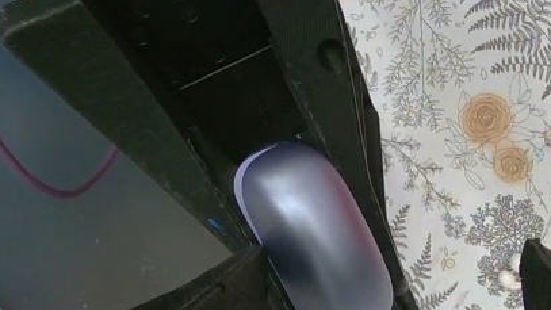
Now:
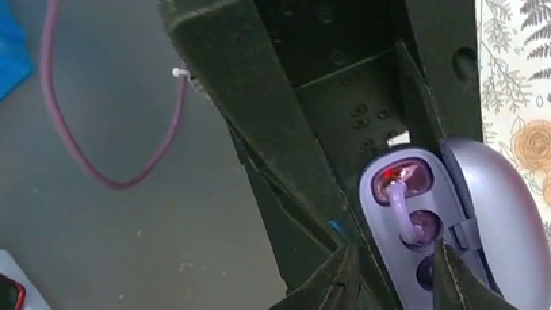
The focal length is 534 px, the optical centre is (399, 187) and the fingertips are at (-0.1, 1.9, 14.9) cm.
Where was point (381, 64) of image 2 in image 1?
[269, 59]
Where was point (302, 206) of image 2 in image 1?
[183, 206]
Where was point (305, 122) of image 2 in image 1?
[170, 123]
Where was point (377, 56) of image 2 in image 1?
[260, 51]
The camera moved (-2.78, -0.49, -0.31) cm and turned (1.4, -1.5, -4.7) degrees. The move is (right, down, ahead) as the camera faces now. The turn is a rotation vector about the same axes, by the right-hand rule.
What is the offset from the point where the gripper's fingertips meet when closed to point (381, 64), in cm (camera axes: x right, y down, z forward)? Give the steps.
Same point in image 1: (269, 59)
Lens distortion: small
Corrected for the turn = (269, 59) rotated by (-1.4, 1.5, 4.7) degrees = (295, 64)
Disparity in x = 295 - 381 = -86 px
Pixels from centre = 295 - 399 = -104 px
Depth = (focal length * move right - pixels from centre * move ahead) / disparity = (534 * (-2.78) - (-104) * (-0.31)) / (-86) = (-1484.52 - 32.24) / (-86) = -1516.76 / (-86) = 17.6 cm
Right of the camera = (x - centre x) * depth / focal length = (381 - 399) * 17.6 / 534 = -0.6 cm
Down from the camera = (y - centre y) * depth / focal length = (64 - 187) * 17.6 / 534 = -4.1 cm
Offset = (right, down, depth) - fingertips = (-0.6, -4.1, 17.6) - (-0.1, 1.9, 14.9) = (-0.5, -6.0, 2.7) cm
Would the fingertips close on that exact spot? no
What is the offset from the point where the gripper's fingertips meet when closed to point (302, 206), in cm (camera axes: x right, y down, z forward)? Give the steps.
Same point in image 1: (183, 206)
Lens distortion: small
Corrected for the turn = (183, 206) rotated by (-1.4, 1.5, 4.7) degrees = (198, 202)
Disparity in x = 198 - 302 = -104 px
Pixels from centre = 198 - 399 = -201 px
Depth = (focal length * move right - pixels from centre * move ahead) / disparity = (534 * (-2.78) - (-201) * (-0.31)) / (-104) = (-1484.52 - 62.31) / (-104) = -1546.83 / (-104) = 14.9 cm
Right of the camera = (x - centre x) * depth / focal length = (302 - 399) * 14.9 / 534 = -2.7 cm
Down from the camera = (y - centre y) * depth / focal length = (206 - 187) * 14.9 / 534 = 0.5 cm
Offset = (right, down, depth) - fingertips = (-2.7, 0.5, 14.9) - (-0.1, 1.9, 14.9) = (-2.6, -1.4, 0.0) cm
Would the fingertips close on that exact spot? maybe
